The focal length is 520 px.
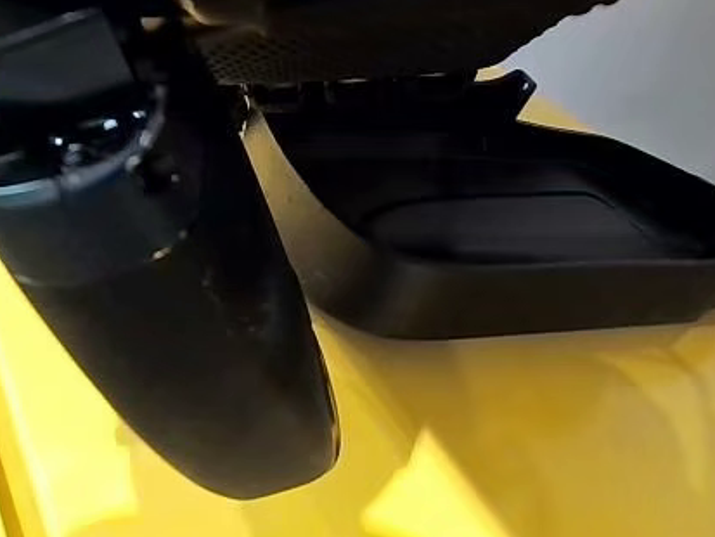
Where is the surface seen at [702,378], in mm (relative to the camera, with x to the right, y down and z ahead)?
(142, 45, 232)

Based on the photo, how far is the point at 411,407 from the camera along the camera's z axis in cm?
16.4

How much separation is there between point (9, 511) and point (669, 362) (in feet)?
0.791

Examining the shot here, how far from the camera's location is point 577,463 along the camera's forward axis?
0.555 ft

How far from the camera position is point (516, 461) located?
0.530 ft

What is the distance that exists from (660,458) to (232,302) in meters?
0.176

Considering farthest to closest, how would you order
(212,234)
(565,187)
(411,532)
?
(565,187) → (411,532) → (212,234)

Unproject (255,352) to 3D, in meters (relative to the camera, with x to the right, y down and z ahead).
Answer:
(-0.014, 0.011, 0.068)

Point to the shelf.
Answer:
[586, 491]

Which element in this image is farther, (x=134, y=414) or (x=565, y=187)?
(x=565, y=187)

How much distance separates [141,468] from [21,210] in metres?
0.092

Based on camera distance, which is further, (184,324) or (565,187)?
(565,187)

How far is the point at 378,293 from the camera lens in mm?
172

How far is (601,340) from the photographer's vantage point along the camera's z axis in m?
0.231

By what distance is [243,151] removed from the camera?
0.223 ft

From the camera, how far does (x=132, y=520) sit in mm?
111

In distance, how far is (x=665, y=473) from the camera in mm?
178
